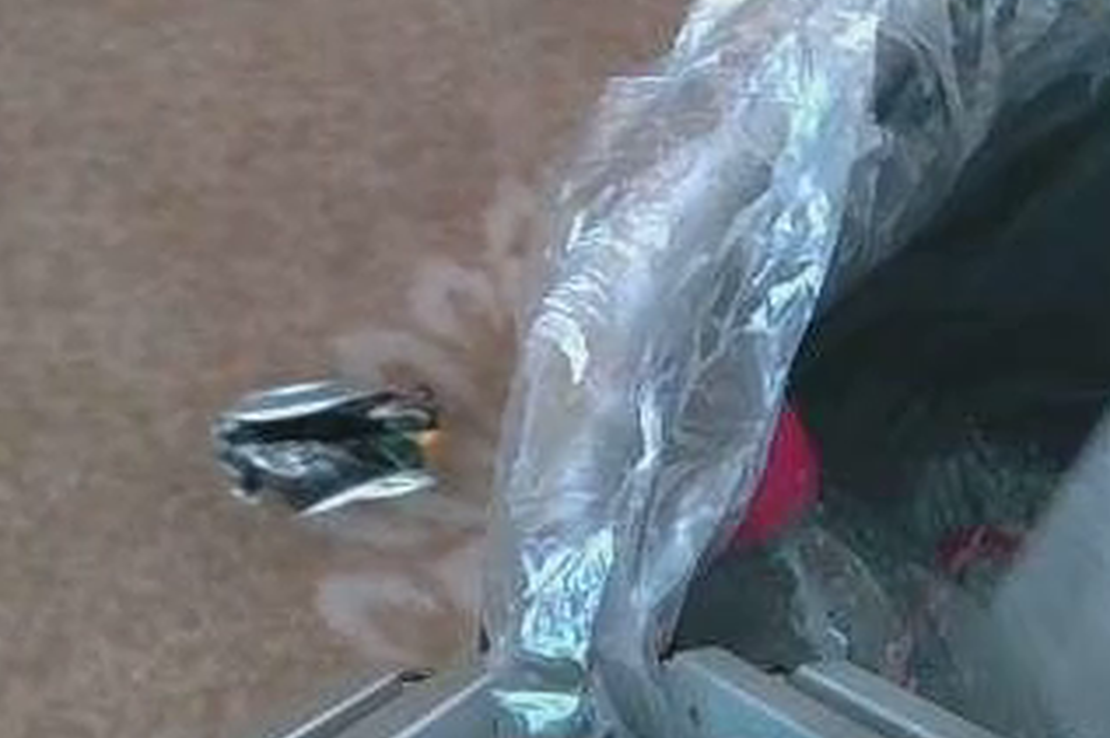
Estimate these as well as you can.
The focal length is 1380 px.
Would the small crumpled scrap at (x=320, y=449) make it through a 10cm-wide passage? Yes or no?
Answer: yes
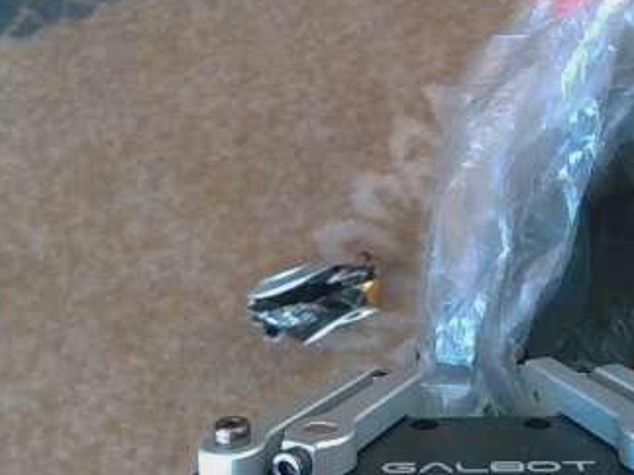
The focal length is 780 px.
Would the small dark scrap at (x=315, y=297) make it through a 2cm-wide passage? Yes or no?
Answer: no
